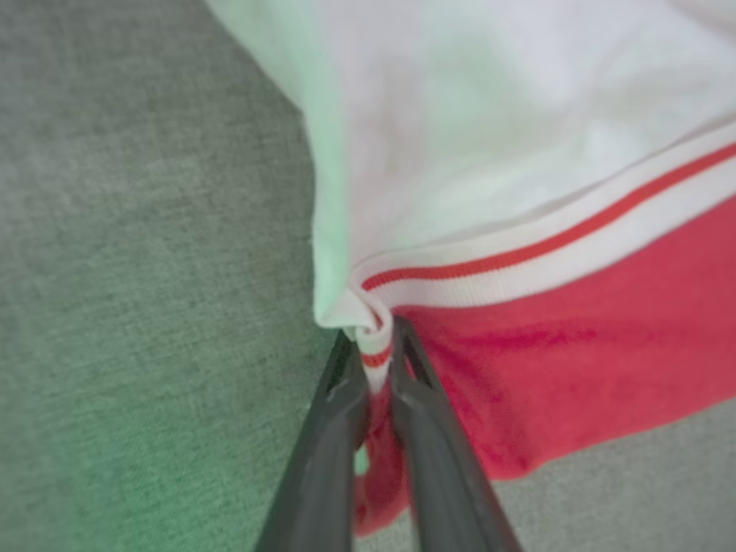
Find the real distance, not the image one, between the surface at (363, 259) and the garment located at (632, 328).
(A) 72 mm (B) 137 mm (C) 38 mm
(A)
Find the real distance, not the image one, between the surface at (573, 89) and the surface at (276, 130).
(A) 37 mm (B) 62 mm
(B)
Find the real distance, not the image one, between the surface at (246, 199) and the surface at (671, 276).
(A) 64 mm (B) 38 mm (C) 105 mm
(C)
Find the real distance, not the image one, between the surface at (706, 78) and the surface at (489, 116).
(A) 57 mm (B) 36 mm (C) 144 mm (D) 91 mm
(A)
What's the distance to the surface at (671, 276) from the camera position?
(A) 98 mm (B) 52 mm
(A)
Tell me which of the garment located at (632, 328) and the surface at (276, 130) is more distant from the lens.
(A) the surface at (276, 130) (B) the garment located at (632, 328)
(B)
